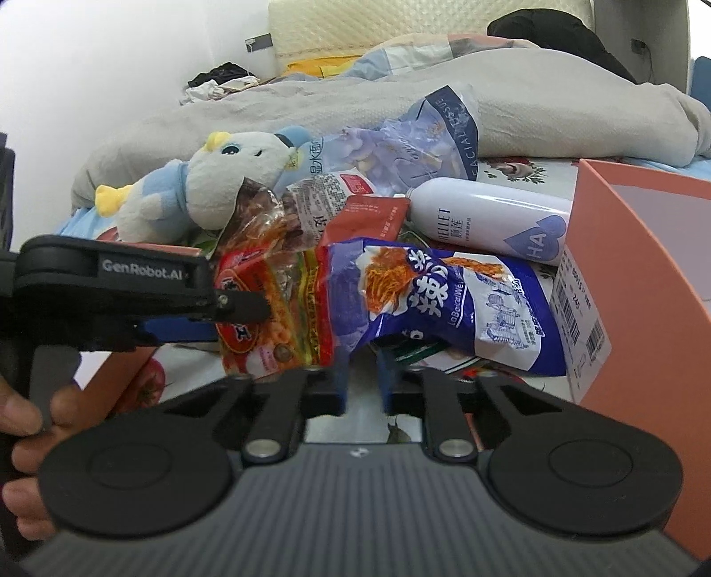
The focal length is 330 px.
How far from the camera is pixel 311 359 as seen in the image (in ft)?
0.63

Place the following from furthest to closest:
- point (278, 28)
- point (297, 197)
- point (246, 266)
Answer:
point (278, 28), point (297, 197), point (246, 266)

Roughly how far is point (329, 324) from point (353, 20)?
179.4 centimetres

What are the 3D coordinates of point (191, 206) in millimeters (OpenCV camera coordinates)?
(-182, -73, 316)

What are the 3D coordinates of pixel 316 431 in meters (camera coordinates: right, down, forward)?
(-0.026, 0.092, 0.176)

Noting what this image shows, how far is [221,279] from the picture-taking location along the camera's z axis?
0.675 feet

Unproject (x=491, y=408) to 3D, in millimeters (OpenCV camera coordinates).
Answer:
(32, 33, 72)

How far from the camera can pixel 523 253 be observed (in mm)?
248

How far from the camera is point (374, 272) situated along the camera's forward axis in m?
0.20

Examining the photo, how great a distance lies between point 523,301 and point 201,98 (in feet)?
5.92

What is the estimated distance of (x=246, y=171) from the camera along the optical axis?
312 mm

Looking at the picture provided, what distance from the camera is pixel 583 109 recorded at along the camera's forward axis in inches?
15.37

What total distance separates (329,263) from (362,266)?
0.85 inches

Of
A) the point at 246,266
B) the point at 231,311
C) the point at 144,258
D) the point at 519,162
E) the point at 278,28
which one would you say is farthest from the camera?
the point at 278,28

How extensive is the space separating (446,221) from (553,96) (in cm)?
39.9

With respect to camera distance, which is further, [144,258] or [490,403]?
[144,258]

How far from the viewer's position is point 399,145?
12.32 inches

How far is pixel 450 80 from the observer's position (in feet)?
1.80

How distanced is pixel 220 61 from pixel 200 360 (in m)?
2.18

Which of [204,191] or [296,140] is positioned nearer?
[204,191]

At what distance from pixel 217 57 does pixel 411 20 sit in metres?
1.23

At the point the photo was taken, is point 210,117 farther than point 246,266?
Yes

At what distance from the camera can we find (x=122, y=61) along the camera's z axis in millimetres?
954
